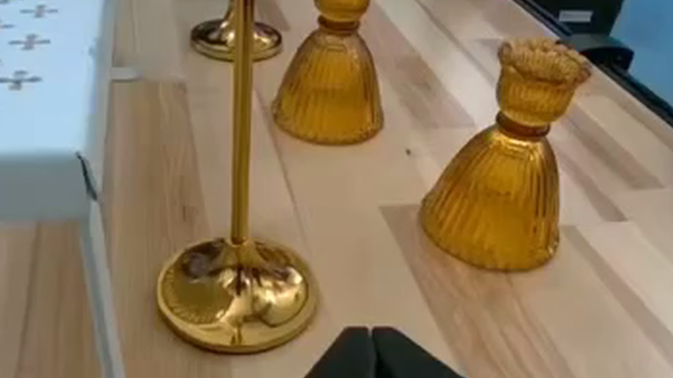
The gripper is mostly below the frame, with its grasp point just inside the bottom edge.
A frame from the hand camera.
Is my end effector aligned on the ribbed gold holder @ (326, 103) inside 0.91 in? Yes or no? Yes
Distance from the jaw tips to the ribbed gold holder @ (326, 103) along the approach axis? 29.5 cm
